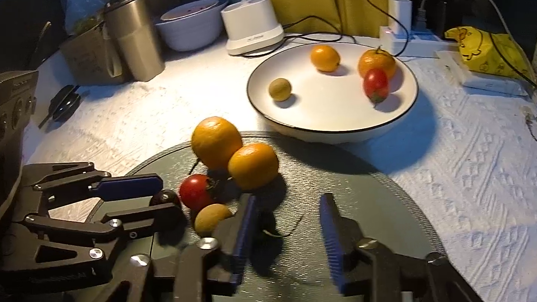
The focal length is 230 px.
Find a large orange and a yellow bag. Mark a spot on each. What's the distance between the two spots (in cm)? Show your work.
Large orange: at (215, 139), depth ≈ 16.5 cm
Yellow bag: at (478, 52), depth ≈ 20.8 cm
Gap in the image plane ≈ 31.8 cm
Depth gap = 20.8 - 16.5 = 4.3 cm
Distance = sqrt(gap in the image plane^2 + depth gap^2) = sqrt(31.8^2 + 4.3^2) = 32.1 cm
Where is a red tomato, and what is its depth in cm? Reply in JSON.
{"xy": [375, 83], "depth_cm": 20.8}
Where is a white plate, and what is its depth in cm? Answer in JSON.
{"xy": [329, 108], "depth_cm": 22.9}
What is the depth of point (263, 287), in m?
0.120
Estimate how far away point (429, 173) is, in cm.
16.3
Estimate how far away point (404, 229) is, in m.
0.133
